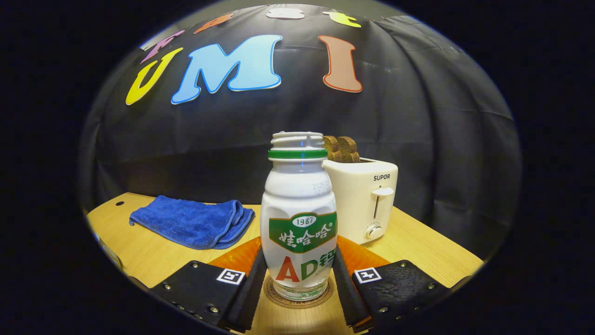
### Depth of the cream toaster at (365, 197) from the viewer?
A: 19 cm B: 6 cm C: 11 cm
A: 19 cm

### How far apart are the cream toaster at (365, 197) and the folded blue cloth at (195, 223) in real space, point to point?
A: 16 cm B: 33 cm C: 8 cm
B: 33 cm

### What's the camera's distance to the point at (294, 120)?
A: 39 cm B: 11 cm C: 6 cm D: 21 cm
A: 39 cm

### what is distance of the folded blue cloth at (195, 223) to the camera
A: 15 cm B: 39 cm C: 24 cm D: 9 cm
C: 24 cm

### How much distance separates the camera from the point at (318, 256)?
A: 25 cm B: 12 cm C: 17 cm D: 9 cm
D: 9 cm

### How far is the point at (230, 97) from where the picture was taken?
A: 34 cm B: 18 cm C: 10 cm D: 5 cm
A: 34 cm

### ok so the point at (265, 165) and the point at (358, 161), which one is further away from the camera in this shot
A: the point at (358, 161) B: the point at (265, 165)
B: the point at (265, 165)

### What is the distance between the point at (265, 165) and the point at (294, 120), measured point to point?
A: 10 cm B: 6 cm C: 3 cm D: 16 cm
D: 16 cm

